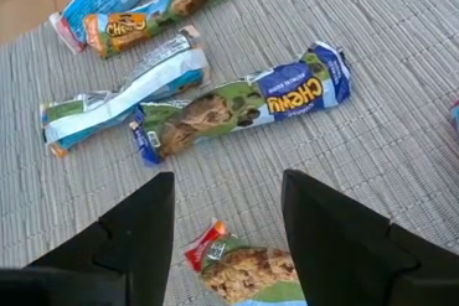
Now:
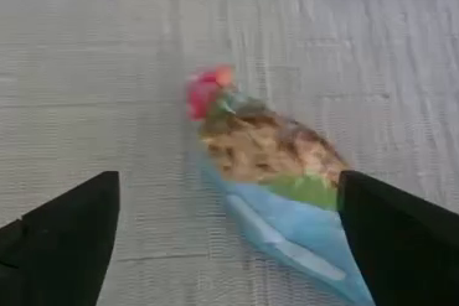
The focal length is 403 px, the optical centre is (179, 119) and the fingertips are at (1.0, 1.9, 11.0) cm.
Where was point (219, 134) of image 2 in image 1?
[211, 277]
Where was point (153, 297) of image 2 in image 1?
out of view
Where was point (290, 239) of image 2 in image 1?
out of view
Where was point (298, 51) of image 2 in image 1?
[269, 186]
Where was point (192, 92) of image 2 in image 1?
[190, 254]
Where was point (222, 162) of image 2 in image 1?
[221, 294]
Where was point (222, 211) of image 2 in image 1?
out of view
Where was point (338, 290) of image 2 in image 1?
out of view
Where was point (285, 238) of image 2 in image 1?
out of view
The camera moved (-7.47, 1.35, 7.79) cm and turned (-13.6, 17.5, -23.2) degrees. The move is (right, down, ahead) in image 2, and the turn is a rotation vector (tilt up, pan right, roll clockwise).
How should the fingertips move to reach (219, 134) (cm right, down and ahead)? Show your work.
Match in image 1: (211, 277)
Lens distortion: small
Corrected for the turn = (211, 277) rotated by (13.6, -17.5, 23.2) degrees = (45, 156)
Parallax in x = 45 - 219 = -174 px
Pixels from centre = 45 - 179 = -134 px
Depth = (focal length * move right - pixels from centre * move ahead) / parallax = (403 * (-7.47) - (-134) * 7.79) / (-174) = (-3010.41 - (-1043.86)) / (-174) = -1966.55 / (-174) = 11.3 cm
Right of the camera = (x - centre x) * depth / focal length = (219 - 179) * 11.3 / 403 = 1.1 cm
Down from the camera = (y - centre y) * depth / focal length = (134 - 119) * 11.3 / 403 = 0.4 cm
Offset = (right, down, depth) - fingertips = (1.1, 0.4, 11.3) - (1.0, 1.9, 11.0) = (0.1, -1.5, 0.3) cm
Between the fingers? maybe
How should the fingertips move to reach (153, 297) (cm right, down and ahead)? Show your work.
Match in image 1: out of view, so can't triangulate
Depth: about 13.2 cm
Right of the camera = (x - centre x) * depth / focal length = (153 - 179) * 13.2 / 403 = -0.9 cm
Down from the camera = (y - centre y) * depth / focal length = (297 - 119) * 13.2 / 403 = 5.8 cm
Offset = (right, down, depth) - fingertips = (-0.9, 5.8, 13.2) - (1.0, 1.9, 11.0) = (-1.9, 3.9, 2.2) cm
Between the fingers? no
